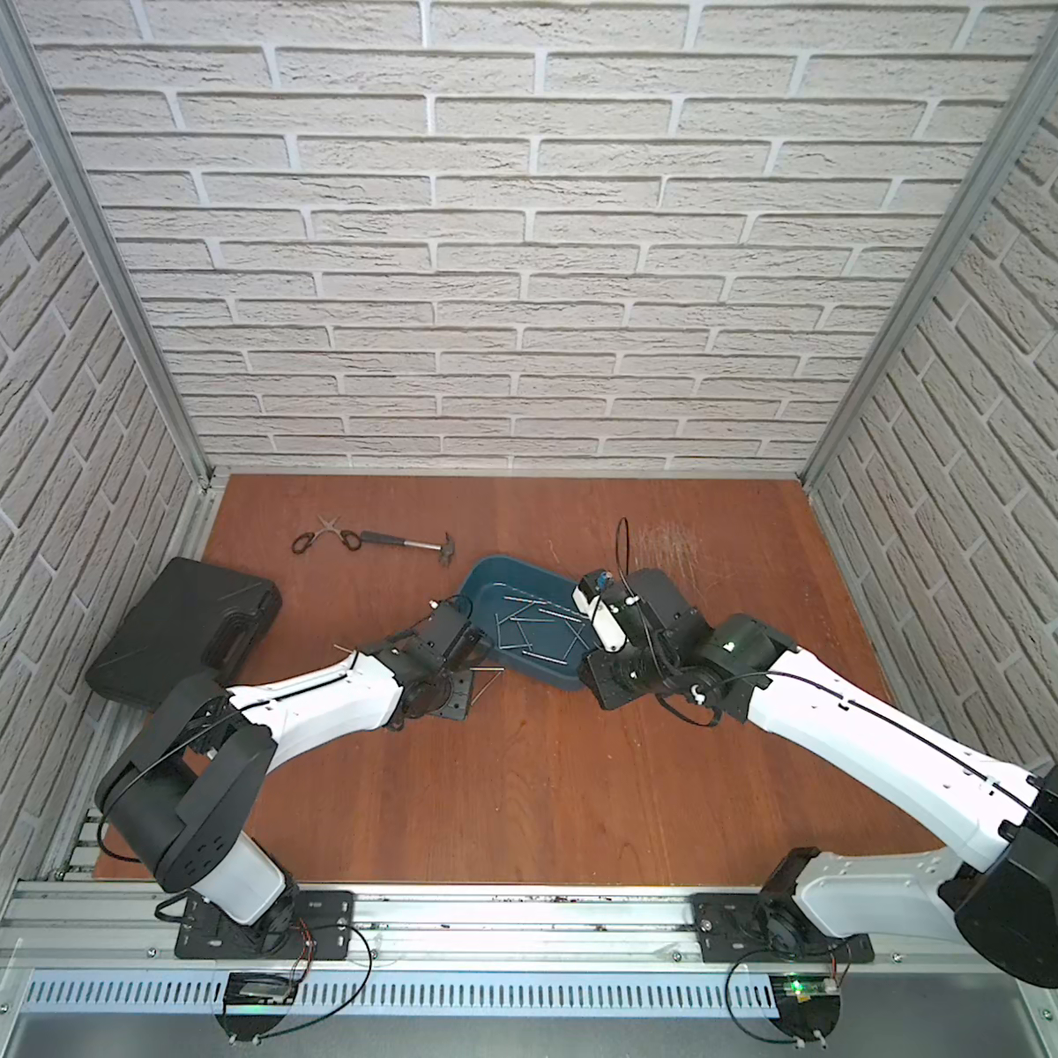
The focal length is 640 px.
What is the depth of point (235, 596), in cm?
98.1
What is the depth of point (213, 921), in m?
0.754
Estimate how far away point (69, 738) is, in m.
0.876
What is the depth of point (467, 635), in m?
0.732
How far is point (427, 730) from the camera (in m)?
0.917
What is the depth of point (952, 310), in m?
0.908
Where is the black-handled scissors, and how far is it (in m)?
(302, 543), 1.120 m
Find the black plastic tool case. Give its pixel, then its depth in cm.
(192, 613), 96.5 cm
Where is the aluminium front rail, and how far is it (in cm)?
(411, 955), 74.8 cm
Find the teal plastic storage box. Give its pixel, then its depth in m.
(535, 621), 1.022 m
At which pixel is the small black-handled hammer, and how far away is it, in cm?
(446, 549), 110.3 cm
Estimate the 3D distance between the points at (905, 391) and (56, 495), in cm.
125.0
